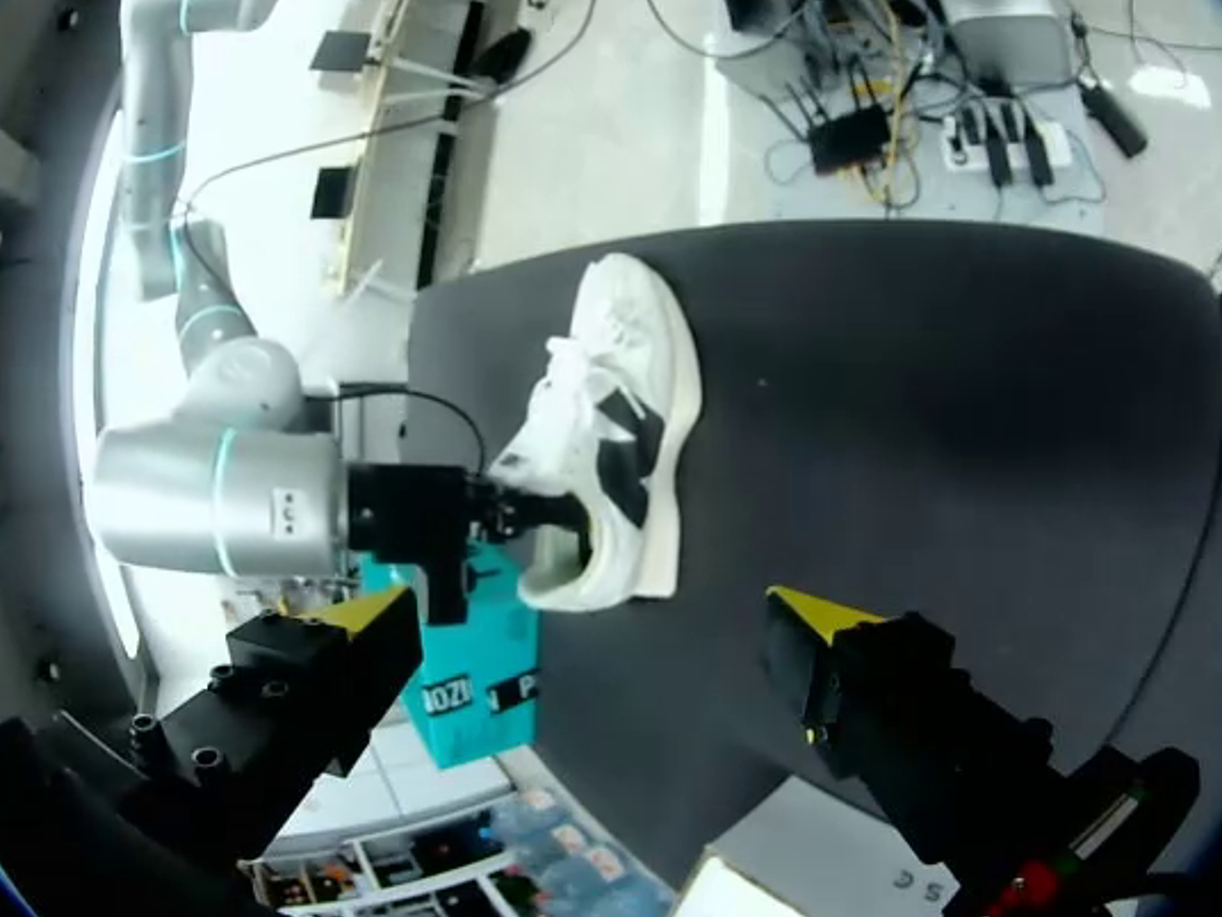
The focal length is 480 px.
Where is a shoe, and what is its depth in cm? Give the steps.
Position in the image: (614, 409)
Edge pixels: (570, 610), (621, 253)
Size in the image = sqrt((621 - 570)^2 + (610 - 253)^2) = 361 px
True size ≈ 28.0 cm
Distance from the camera = focal length * true size / size in the image = 480 * 28.0 / 361 = 37.2 cm
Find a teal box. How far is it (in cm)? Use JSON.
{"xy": [470, 694], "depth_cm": 52.2}
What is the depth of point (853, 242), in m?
0.256
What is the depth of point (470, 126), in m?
2.819
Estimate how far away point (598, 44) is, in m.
1.689
